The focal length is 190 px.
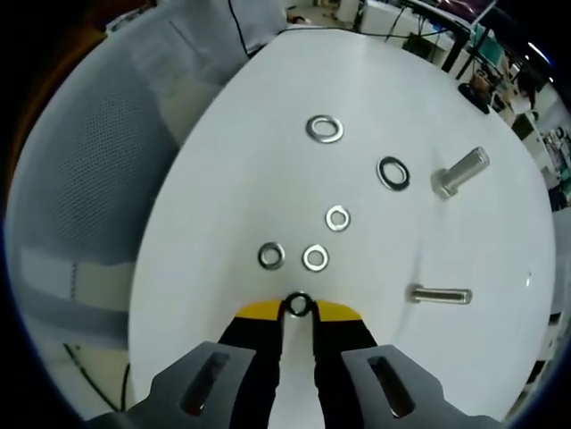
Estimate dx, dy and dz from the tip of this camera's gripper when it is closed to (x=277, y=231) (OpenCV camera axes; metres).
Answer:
(-0.014, -0.053, 0.010)

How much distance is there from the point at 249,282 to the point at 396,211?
0.127 meters

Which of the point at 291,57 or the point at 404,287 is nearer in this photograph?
the point at 404,287

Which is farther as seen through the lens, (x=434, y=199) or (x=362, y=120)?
(x=362, y=120)

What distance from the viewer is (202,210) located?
14.1cm

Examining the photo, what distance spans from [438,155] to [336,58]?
20.8 centimetres

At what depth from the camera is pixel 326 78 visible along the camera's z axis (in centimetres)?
18.9

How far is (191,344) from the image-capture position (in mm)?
110

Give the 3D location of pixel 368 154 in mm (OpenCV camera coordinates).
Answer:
(70, -58, 154)

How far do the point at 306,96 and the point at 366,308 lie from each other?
0.695 ft

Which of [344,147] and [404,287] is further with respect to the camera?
[344,147]

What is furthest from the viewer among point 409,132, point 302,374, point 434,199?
point 409,132

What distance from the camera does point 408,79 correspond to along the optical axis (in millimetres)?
202

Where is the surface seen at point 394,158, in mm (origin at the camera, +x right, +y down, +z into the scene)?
(97, -56, 152)

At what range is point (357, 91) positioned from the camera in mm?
182

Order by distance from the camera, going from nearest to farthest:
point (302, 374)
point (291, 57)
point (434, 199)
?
point (302, 374) < point (434, 199) < point (291, 57)

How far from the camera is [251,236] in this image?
135 mm

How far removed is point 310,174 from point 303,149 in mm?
25

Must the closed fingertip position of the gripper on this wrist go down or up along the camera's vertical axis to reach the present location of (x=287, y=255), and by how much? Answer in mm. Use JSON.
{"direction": "up", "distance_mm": 36}

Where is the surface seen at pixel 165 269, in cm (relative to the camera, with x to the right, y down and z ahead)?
(-10.4, 4.2, 12.7)

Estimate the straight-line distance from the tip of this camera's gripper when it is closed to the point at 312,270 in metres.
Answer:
0.028

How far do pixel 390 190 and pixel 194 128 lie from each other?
203mm

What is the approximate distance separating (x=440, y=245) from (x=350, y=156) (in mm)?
115

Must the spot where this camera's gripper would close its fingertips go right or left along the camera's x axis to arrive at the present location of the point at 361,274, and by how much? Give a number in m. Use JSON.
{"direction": "right", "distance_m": 0.047}

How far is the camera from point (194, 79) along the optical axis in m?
0.173

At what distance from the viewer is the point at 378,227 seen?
136 mm

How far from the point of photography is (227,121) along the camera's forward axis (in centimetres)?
16.8
